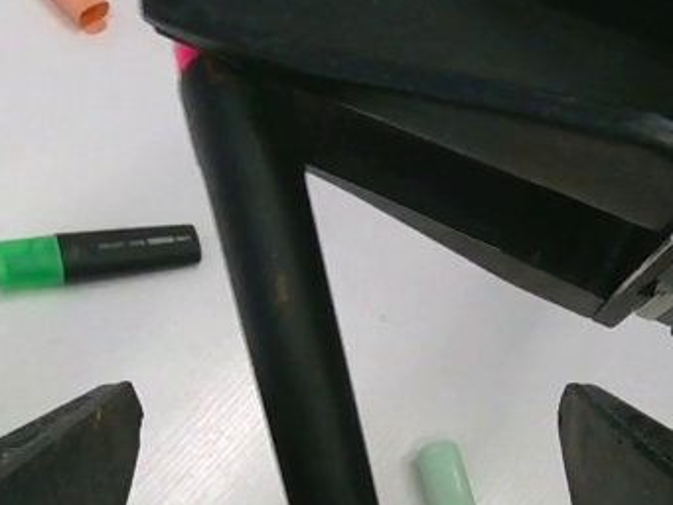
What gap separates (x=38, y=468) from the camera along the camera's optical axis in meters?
0.107

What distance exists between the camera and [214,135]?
11.1 centimetres

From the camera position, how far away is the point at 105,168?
1.474 ft

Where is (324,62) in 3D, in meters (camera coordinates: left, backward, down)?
(0.001, -0.102, -0.024)

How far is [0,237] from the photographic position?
409 mm

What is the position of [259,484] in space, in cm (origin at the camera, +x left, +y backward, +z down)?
(3.8, -38.0, 11.6)

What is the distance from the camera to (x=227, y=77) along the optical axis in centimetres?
11.0

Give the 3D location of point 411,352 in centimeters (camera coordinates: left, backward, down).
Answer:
(-4.4, -44.5, 5.8)

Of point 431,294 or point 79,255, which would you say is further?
point 431,294

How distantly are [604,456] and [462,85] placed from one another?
0.063 m

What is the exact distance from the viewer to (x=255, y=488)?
379mm

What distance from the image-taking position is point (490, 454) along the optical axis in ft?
1.395

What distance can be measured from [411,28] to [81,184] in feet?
1.217

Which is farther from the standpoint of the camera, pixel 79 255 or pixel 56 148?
pixel 56 148

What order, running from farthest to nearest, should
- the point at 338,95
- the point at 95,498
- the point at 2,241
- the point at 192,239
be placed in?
the point at 192,239
the point at 2,241
the point at 95,498
the point at 338,95

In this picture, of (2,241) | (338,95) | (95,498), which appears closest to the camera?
(338,95)

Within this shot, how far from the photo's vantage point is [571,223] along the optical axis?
0.129 meters

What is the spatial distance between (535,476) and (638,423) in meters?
0.338

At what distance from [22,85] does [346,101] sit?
40.9 cm

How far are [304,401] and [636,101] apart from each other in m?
0.059

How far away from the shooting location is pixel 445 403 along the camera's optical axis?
434mm

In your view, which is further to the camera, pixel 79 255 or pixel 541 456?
pixel 541 456

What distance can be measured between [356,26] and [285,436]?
57mm
